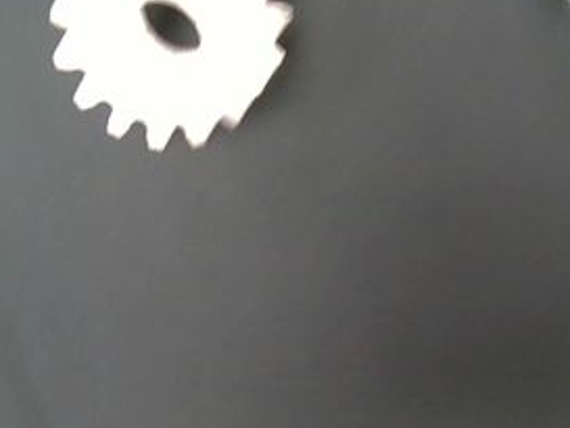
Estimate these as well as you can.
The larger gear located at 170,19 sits 21 centimetres from the camera.
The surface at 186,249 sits 24 centimetres from the camera.
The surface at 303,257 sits 24 centimetres from the camera.
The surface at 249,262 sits 24 centimetres from the camera.
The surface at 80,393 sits 25 centimetres from the camera.
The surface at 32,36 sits 23 centimetres from the camera.
